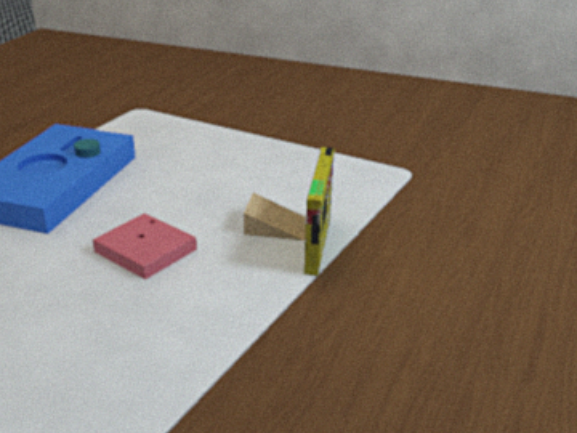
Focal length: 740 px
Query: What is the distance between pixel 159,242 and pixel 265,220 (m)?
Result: 0.10
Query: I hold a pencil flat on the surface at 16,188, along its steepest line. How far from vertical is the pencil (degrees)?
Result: 90
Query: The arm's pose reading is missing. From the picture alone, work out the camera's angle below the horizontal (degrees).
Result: 30
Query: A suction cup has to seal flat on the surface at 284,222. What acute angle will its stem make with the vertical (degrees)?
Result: 22
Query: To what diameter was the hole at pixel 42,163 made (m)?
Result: 0.05
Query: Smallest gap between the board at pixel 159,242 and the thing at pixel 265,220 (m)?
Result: 0.05
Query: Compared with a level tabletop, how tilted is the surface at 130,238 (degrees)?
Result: 1
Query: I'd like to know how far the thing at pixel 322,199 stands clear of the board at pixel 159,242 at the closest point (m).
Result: 0.10
